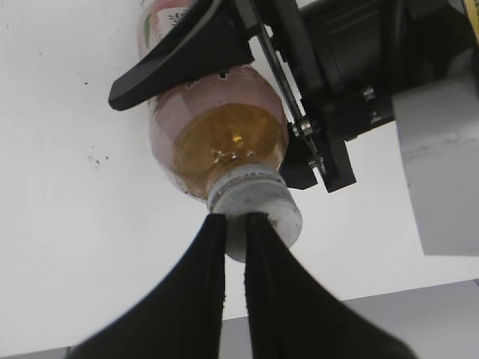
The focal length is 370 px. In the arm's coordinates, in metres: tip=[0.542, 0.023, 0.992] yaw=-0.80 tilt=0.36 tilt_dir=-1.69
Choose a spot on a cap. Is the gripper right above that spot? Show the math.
Cap: pixel (258, 210)
Going straight down, the gripper lands at: (237, 242)
Error right in the image ~ 0.007 m
Error up in the image ~ 0.013 m
Image right, in the arm's axes = (cos(yaw), sin(yaw)) = (cos(-0.80), sin(-0.80)) = (0.697, -0.717)
Image up, in the arm's axes = (-sin(yaw), cos(yaw)) = (0.717, 0.697)
Move = error right * image right + error up * image up = 0.007 * (0.697, -0.717) + 0.013 * (0.717, 0.697) = (0.014, 0.004) m
Target = tip + move = (0.542, 0.023) + (0.014, 0.004) = (0.556, 0.027) m
Length of the move = sqrt(0.014**2 + 0.004**2) = 0.015 m
Lined up (within 0.02 m)? 0.015 < 0.02, so yes
